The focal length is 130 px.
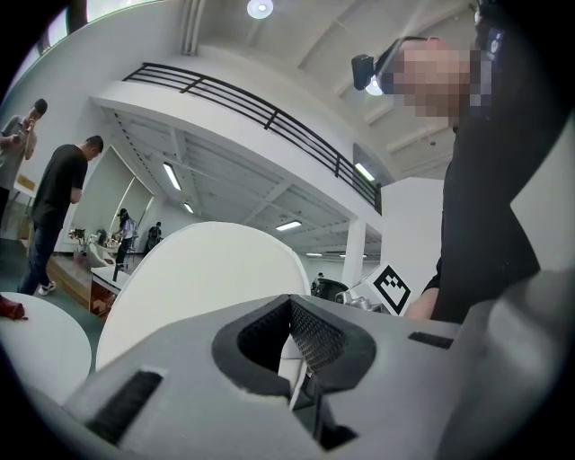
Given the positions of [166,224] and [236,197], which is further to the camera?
[166,224]

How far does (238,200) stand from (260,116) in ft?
7.46

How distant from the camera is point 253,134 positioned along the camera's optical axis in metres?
1.54

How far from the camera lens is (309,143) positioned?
2.33 m

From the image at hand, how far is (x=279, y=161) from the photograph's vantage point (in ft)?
5.50

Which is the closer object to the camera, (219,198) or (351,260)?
(351,260)

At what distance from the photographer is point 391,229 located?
2.64m

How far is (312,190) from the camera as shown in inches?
78.15

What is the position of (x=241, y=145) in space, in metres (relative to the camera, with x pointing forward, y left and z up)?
(1.458, 0.567, 1.025)

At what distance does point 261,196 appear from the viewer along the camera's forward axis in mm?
3121

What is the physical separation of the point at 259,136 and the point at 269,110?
0.99 meters

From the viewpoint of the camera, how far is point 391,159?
4.19 m

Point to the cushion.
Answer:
[198, 278]

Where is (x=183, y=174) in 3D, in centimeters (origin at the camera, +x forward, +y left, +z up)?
(277.8, 260.6, 138.1)

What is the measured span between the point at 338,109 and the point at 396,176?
3365 millimetres

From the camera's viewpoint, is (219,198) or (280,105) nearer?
(280,105)

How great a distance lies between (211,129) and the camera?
4.204ft

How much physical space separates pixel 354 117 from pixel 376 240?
157.04 inches
